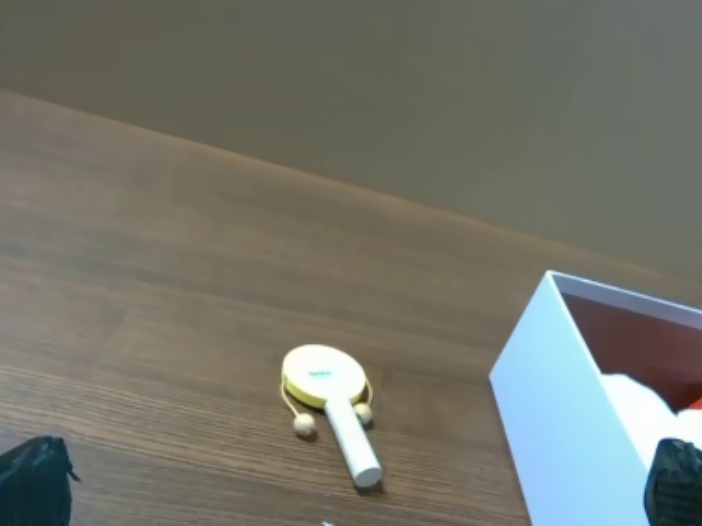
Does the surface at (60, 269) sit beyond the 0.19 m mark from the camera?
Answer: yep
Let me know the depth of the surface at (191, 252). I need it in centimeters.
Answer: about 43.9 cm
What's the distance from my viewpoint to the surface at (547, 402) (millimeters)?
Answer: about 328 mm
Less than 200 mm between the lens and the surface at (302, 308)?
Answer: nope
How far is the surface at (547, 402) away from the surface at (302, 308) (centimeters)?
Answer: about 17.6 cm
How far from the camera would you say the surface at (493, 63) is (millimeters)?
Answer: about 563 mm
